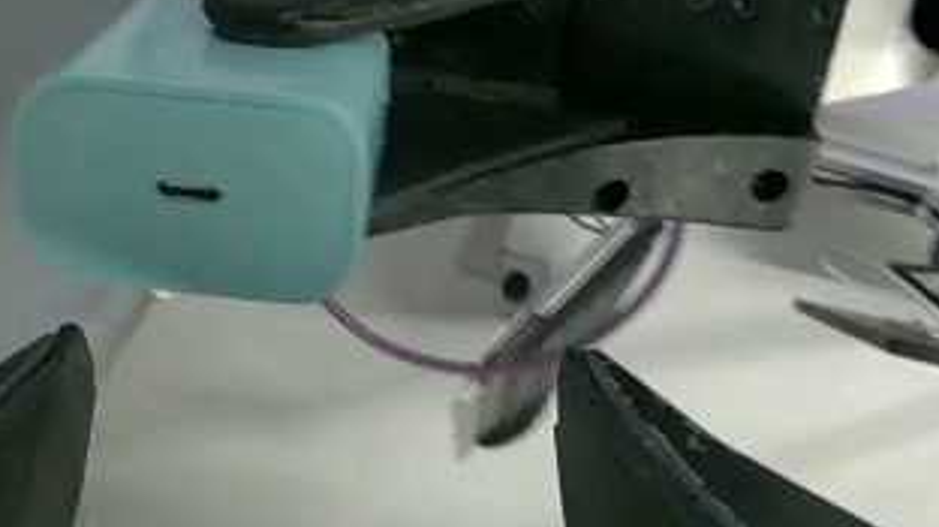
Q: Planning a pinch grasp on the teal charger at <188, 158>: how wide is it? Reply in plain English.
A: Around 1.7 inches, I'd say.
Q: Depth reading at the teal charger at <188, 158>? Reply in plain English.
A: The depth is 5.6 inches.
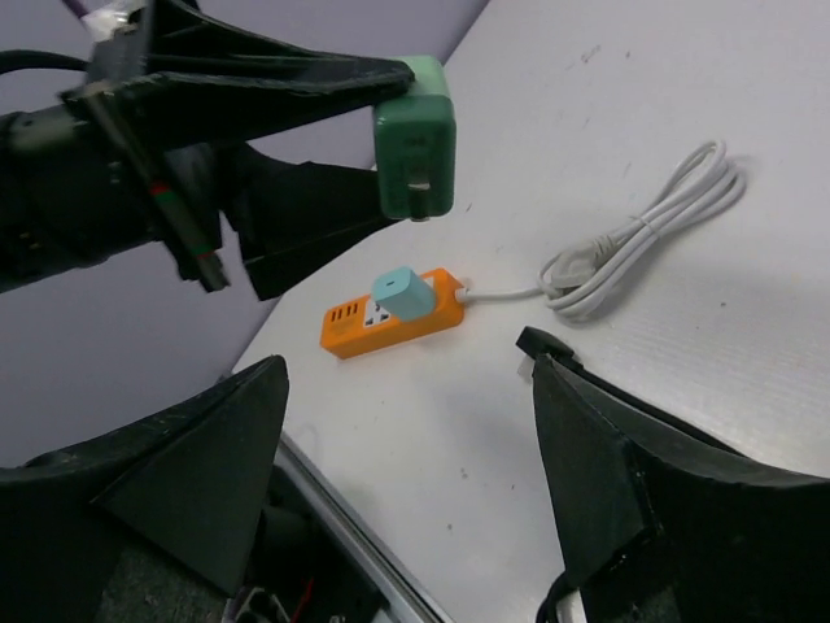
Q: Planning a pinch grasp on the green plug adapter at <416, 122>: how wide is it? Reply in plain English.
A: Around 1.0 inches, I'd say.
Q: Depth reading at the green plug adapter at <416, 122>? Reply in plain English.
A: The depth is 6.2 inches.
